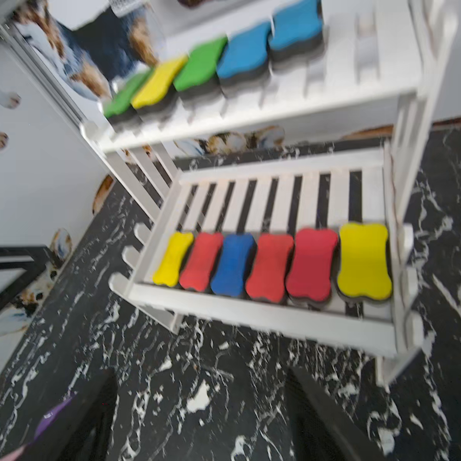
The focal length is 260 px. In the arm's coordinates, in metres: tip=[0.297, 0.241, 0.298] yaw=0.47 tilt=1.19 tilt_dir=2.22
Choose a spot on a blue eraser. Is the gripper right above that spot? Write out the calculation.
Blue eraser: at (229, 281)
Where the gripper would land: (304, 437)
Offset right in the image ≈ -0.028 m
Offset up in the image ≈ 0.112 m
Image right, in the arm's axes = (cos(yaw), sin(yaw)) = (cos(0.47), sin(0.47)) = (0.892, 0.453)
Image up, in the arm's axes = (-sin(yaw), cos(yaw)) = (-0.453, 0.892)
Move = offset right × image right + offset up × image up = -0.028 × (0.892, 0.453) + 0.112 × (-0.453, 0.892) = (-0.076, 0.087) m
Target = tip + move = (0.297, 0.241) + (-0.076, 0.087) = (0.221, 0.328) m
Distance to move = √((-0.076)² + 0.087²) = 0.116 m
Lined up (within 0.02 m)? 0.116 ≥ 0.02, so no
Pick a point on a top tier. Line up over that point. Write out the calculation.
Top tier: at (370, 68)
Where the gripper would land: (304, 437)
Offset right in the image ≈ 0.114 m
Offset up in the image ≈ 0.160 m
Image right, in the arm's axes = (cos(yaw), sin(yaw)) = (cos(0.47), sin(0.47)) = (0.892, 0.453)
Image up, in the arm's axes = (-sin(yaw), cos(yaw)) = (-0.453, 0.892)
Move = offset right × image right + offset up × image up = 0.114 × (0.892, 0.453) + 0.160 × (-0.453, 0.892) = (0.029, 0.194) m
Target = tip + move = (0.297, 0.241) + (0.029, 0.194) = (0.326, 0.435) m
Distance to move = √(0.029² + 0.194²) = 0.196 m
Lined up before moving (within 0.02 m)? 0.196 ≥ 0.02, so no
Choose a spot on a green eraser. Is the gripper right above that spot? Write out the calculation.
Green eraser: at (118, 104)
Where the gripper would land: (304, 437)
Offset right in the image ≈ -0.082 m
Offset up in the image ≈ 0.228 m
Image right, in the arm's axes = (cos(yaw), sin(yaw)) = (cos(0.47), sin(0.47)) = (0.892, 0.453)
Image up, in the arm's axes = (-sin(yaw), cos(yaw)) = (-0.453, 0.892)
Move = offset right × image right + offset up × image up = -0.082 × (0.892, 0.453) + 0.228 × (-0.453, 0.892) = (-0.176, 0.166) m
Target = tip + move = (0.297, 0.241) + (-0.176, 0.166) = (0.121, 0.407) m
Distance to move = √((-0.176)² + 0.166²) = 0.242 m
Lined up (within 0.02 m)? 0.242 ≥ 0.02, so no
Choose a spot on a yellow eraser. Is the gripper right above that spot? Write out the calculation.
Yellow eraser: at (180, 241)
Where the gripper would land: (304, 437)
Offset right in the image ≈ -0.089 m
Offset up in the image ≈ 0.179 m
Image right, in the arm's axes = (cos(yaw), sin(yaw)) = (cos(0.47), sin(0.47)) = (0.892, 0.453)
Image up, in the arm's axes = (-sin(yaw), cos(yaw)) = (-0.453, 0.892)
Move = offset right × image right + offset up × image up = -0.089 × (0.892, 0.453) + 0.179 × (-0.453, 0.892) = (-0.160, 0.119) m
Target = tip + move = (0.297, 0.241) + (-0.160, 0.119) = (0.137, 0.360) m
Distance to move = √((-0.160)² + 0.119²) = 0.199 m
Lined up (within 0.02 m)? 0.199 ≥ 0.02, so no
